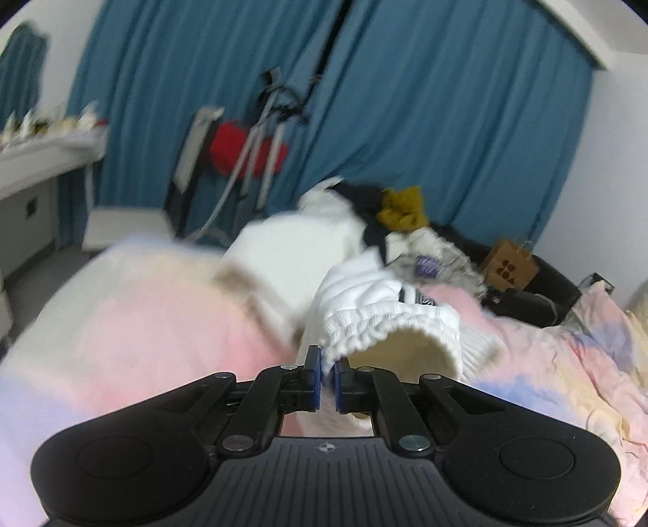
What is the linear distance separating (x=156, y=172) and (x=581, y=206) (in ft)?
8.636

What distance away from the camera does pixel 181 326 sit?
401 millimetres

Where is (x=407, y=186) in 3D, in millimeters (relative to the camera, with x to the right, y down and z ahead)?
(445, -546, 1634)

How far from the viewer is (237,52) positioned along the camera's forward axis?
3.967 feet

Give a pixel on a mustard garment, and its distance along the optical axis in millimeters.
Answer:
(403, 207), 1359 millimeters

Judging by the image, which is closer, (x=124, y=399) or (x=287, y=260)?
(x=124, y=399)

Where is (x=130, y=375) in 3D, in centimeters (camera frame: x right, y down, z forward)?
(-23.9, 11.2, 29.8)

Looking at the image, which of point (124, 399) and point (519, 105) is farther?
point (519, 105)

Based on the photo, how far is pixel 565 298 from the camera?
1353 millimetres

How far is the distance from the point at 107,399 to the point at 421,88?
179.2cm

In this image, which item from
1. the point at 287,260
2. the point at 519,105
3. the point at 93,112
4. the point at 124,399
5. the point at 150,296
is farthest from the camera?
the point at 519,105

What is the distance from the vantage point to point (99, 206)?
1469 mm

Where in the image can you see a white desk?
[41, 162]

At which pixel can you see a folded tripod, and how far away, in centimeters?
(251,150), 132.8 centimeters

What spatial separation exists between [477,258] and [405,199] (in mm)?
701

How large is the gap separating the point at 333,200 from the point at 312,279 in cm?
97.5

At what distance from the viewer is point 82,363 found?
271mm

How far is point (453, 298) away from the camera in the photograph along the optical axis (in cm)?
75.7

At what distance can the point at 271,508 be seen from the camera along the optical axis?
0.144ft

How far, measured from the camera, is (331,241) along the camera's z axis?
58.4 cm

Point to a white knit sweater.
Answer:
(365, 308)
